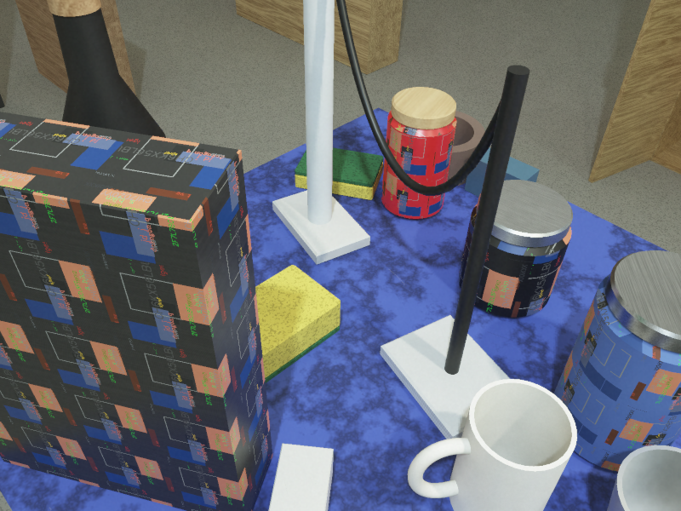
From the lens, the mug at column 515, row 436 is about 0.445 m away.
The sponge at column 348, row 173 lies at roughly 0.707 m from the camera.
The jar at column 522, row 249 and the mug at column 515, row 436 are 0.158 m apart.
The range from the camera to the jar at column 522, row 249 is 0.522 m.
The camera depth at point column 570, row 427 is 0.384 m.
Point column 214, row 390 sits 0.324 m from the camera.
The estimated depth of point column 491, row 435 from the camera is 0.450 m.
The camera is separated from point column 253, row 84 by 2.266 m.
